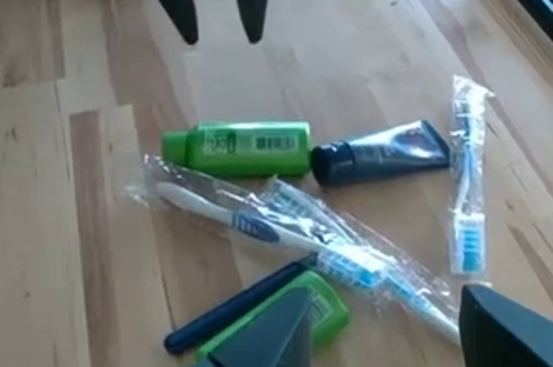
- fingertip-to-green bottle near (226, 147) lateral offset: 8.7 cm left
- gripper advance to level with the dark blue tube near (208, 326): 15.7 cm
- the dark blue tube near (208, 326) in-plane fingertip correction: 8.5 cm left; 10.7 cm down
- jaw tips to the green bottle near (226, 147) forward along the tool axis: 24.6 cm
